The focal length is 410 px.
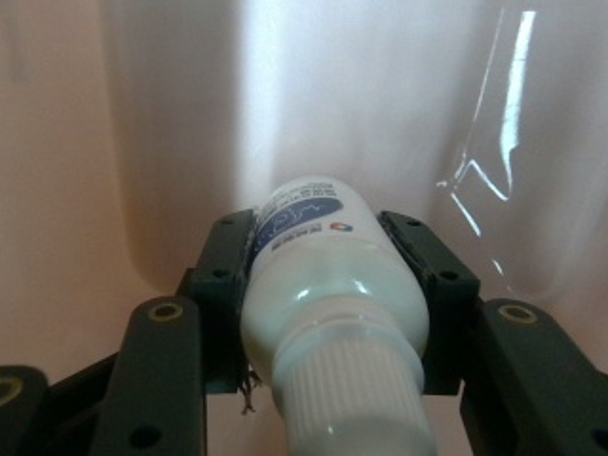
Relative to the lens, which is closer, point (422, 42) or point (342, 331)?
point (342, 331)

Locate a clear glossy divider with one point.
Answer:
(538, 143)

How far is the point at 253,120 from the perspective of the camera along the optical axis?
116 mm

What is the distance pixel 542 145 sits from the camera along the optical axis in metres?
0.12

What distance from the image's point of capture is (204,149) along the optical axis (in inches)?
4.70

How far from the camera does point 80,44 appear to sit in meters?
0.10

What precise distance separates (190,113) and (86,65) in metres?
0.03

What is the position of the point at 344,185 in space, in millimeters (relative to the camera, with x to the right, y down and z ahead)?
(11, -12, 120)

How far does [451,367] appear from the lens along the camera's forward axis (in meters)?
0.08

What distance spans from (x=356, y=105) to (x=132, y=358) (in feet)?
0.28

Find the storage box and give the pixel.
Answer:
(16, 143)

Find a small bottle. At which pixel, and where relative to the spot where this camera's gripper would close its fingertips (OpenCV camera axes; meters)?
(329,293), offset (0.003, 0.004, -0.044)

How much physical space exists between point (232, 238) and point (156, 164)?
4.9 cm

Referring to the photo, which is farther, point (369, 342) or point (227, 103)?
point (227, 103)

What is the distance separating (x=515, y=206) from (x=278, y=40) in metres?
0.08

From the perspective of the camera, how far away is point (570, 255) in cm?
13.4

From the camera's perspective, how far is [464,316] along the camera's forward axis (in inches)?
3.05

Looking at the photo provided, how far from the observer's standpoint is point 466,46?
0.351ft

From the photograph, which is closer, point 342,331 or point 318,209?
point 342,331

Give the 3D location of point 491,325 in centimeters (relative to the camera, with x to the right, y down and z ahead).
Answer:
(3.0, 1.6, 6.9)
